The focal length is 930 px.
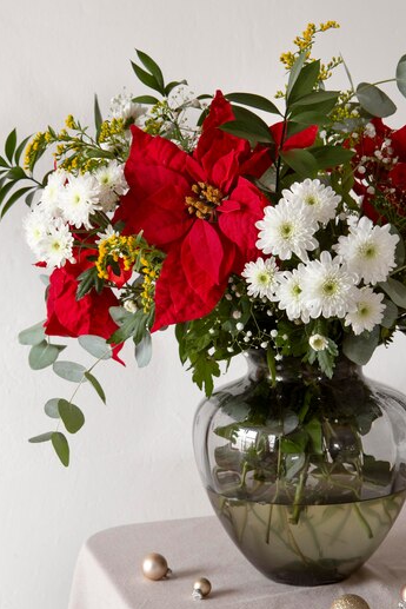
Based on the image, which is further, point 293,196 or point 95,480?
point 95,480

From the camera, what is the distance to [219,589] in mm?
932

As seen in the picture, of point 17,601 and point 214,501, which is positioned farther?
point 17,601

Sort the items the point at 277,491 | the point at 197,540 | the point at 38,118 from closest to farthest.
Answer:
1. the point at 277,491
2. the point at 197,540
3. the point at 38,118

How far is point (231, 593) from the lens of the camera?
920 millimetres

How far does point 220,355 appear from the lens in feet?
2.79

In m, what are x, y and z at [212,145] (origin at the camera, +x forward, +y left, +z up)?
(0.77, -0.01, 0.13)

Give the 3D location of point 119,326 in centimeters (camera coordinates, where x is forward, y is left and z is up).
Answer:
(86, 8, -2)

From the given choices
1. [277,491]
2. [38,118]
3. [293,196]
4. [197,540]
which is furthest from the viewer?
[38,118]

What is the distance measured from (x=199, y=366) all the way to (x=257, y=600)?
238mm

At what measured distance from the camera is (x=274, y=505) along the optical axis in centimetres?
85

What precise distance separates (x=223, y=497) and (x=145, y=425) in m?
0.58

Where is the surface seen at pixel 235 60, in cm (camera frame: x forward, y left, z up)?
(145, -5, 38)

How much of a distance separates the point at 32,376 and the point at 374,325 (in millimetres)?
760

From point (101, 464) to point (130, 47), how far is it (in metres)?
0.65

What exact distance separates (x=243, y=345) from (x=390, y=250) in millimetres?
190

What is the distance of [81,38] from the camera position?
139 cm

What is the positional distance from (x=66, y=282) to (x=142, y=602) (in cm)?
33

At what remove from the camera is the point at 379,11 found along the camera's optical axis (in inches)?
59.3

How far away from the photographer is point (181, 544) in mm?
1073

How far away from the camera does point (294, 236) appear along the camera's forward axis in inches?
27.9

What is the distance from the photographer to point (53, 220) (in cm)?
81

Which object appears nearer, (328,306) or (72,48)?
(328,306)
